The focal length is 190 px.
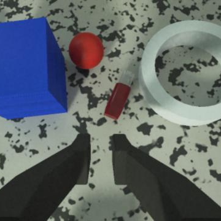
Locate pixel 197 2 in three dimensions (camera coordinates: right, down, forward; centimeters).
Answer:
(9.9, -12.4, 22.8)

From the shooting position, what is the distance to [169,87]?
0.659 feet

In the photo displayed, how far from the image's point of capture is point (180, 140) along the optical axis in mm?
187

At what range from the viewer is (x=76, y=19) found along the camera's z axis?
224 mm

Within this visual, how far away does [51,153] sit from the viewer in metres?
0.184

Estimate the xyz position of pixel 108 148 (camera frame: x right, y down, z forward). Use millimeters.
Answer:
(-2, 36, 185)

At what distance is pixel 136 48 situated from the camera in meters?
0.213

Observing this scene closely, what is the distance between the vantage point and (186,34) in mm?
194

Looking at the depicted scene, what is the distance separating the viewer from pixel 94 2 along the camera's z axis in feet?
0.754

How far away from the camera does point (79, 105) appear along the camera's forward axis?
197 millimetres

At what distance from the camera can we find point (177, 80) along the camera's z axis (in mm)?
203

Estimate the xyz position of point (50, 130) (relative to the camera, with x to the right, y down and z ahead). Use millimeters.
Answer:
(-60, 20, 190)
